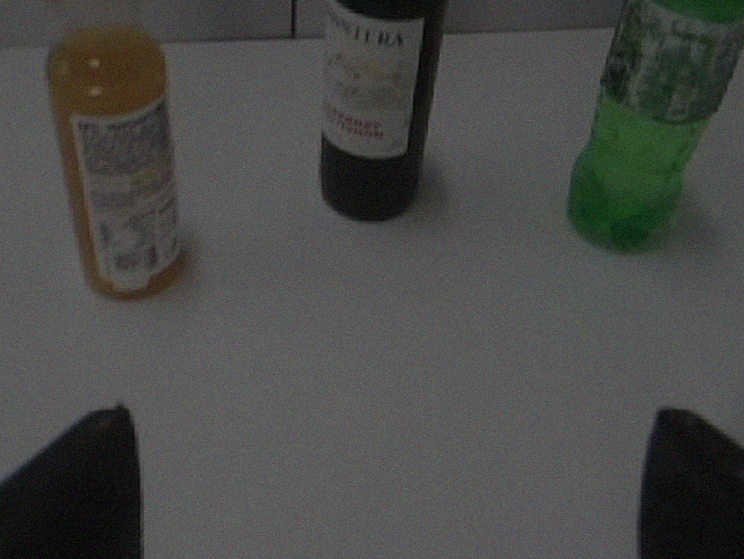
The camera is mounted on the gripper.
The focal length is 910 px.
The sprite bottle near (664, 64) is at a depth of four hundred twenty-eight millimetres.
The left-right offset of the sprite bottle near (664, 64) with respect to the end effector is one hundred thirty-one millimetres to the right.
